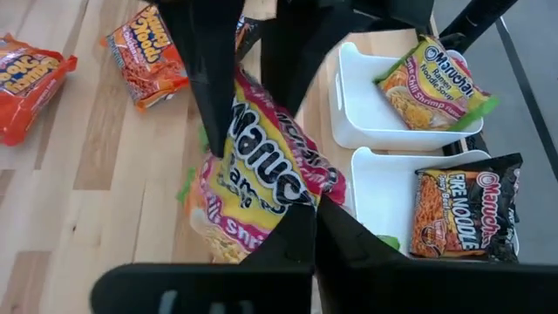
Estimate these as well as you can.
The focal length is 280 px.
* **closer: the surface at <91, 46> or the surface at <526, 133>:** surface at <91, 46>
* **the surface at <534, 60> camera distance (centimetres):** 177.8
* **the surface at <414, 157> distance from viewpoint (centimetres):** 38.8
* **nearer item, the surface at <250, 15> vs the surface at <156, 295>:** surface at <156, 295>
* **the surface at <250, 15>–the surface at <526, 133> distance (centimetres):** 178.4
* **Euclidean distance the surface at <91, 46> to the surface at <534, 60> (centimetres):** 238.0
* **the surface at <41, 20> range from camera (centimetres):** 43.8
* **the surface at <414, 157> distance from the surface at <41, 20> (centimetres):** 60.3
